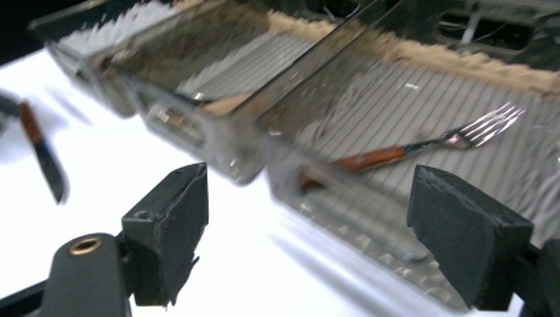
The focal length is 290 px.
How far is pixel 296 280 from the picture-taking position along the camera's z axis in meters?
0.187

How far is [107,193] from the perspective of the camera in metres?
0.253

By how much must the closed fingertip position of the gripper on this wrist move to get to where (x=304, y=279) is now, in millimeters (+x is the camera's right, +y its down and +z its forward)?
(7, 72, 75)

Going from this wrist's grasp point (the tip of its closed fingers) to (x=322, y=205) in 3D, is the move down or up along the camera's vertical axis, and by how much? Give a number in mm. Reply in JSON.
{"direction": "down", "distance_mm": 23}

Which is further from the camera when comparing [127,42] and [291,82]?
[127,42]

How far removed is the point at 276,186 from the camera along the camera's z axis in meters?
0.210

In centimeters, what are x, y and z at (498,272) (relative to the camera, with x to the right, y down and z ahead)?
(4.9, 2.6, 6.4)

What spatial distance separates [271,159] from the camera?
0.185 metres

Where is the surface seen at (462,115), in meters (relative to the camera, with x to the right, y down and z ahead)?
(0.174, -0.041, 0.270)

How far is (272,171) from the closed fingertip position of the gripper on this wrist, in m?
0.085

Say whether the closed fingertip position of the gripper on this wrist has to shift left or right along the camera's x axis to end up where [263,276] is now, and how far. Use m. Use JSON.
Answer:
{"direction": "left", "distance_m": 0.020}

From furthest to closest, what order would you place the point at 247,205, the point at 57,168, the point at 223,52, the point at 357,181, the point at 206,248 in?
the point at 223,52, the point at 57,168, the point at 247,205, the point at 206,248, the point at 357,181

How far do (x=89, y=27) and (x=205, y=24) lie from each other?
173mm

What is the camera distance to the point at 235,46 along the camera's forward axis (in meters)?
0.387

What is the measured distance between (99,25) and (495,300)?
1.602ft

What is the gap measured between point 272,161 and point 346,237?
0.071 m

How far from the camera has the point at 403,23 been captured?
0.315m

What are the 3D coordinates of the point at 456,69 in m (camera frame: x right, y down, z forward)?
(0.194, -0.098, 0.313)

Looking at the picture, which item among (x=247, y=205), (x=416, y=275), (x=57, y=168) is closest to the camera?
(x=416, y=275)

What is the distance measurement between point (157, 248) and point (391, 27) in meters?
0.313

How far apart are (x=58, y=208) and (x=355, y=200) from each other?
0.833 ft

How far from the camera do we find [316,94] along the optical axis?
226 mm

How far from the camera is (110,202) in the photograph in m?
0.246

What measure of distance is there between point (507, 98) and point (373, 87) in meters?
0.128

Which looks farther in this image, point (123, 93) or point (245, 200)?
point (123, 93)

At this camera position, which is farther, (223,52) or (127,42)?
(223,52)

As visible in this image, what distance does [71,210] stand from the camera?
24.5cm
